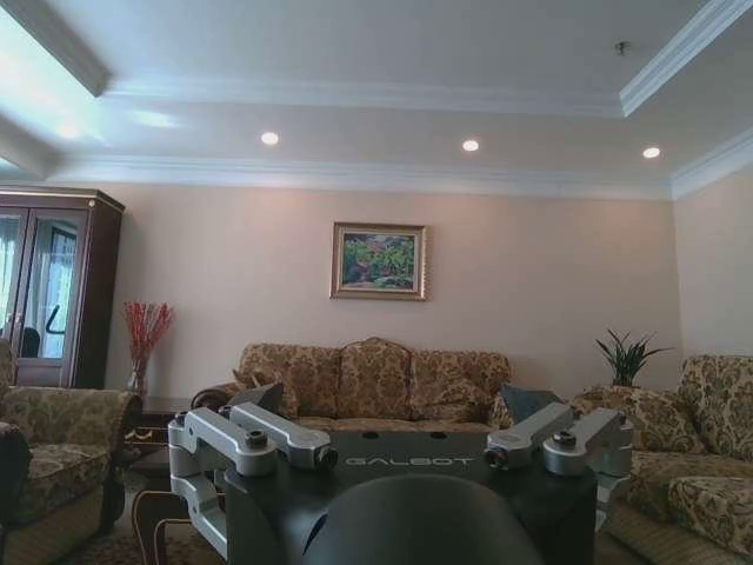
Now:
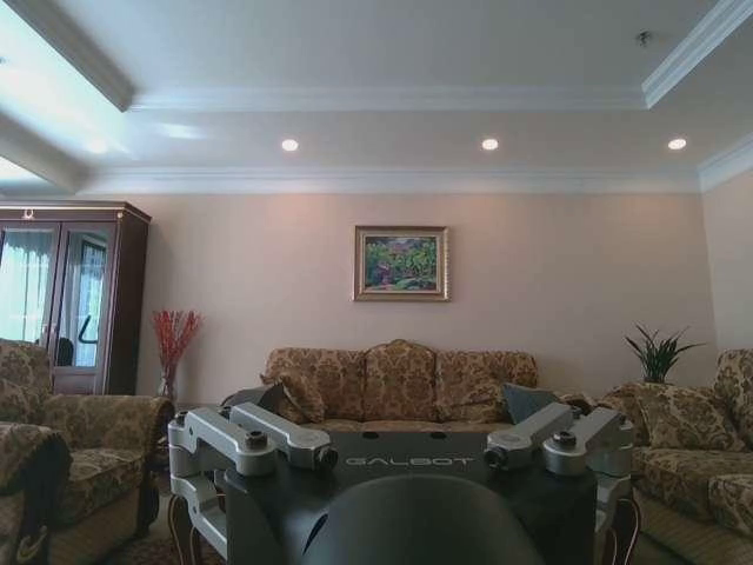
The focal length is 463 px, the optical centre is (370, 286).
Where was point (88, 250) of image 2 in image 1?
[60, 237]
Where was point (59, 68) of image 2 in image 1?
[28, 48]
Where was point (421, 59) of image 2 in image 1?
[404, 58]
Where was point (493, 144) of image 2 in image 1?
[474, 145]
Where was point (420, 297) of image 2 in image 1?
[397, 295]
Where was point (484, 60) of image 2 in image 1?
[466, 62]
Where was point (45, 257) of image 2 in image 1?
[11, 243]
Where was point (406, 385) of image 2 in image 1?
[380, 383]
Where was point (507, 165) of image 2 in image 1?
[487, 167]
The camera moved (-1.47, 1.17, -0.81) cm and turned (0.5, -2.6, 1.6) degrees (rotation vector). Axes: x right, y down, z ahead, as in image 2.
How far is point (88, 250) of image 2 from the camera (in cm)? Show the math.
Same point in image 1: (60, 237)
Lens distortion: small
Without the rotation = (60, 237) rotated by (-0.5, 2.6, -1.6) degrees = (89, 251)
Parallax in x = 89 − 88 = 1 px, too small to triangulate
Depth ≈ 360.2 cm
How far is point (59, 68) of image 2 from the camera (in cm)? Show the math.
Same point in image 1: (28, 48)
Lens distortion: small
Without the rotation = (28, 48) rotated by (-0.5, 2.6, -1.6) degrees = (55, 70)
Parallax in x = 55 − 59 = -4 px, too small to triangulate
Depth ≈ 265.5 cm
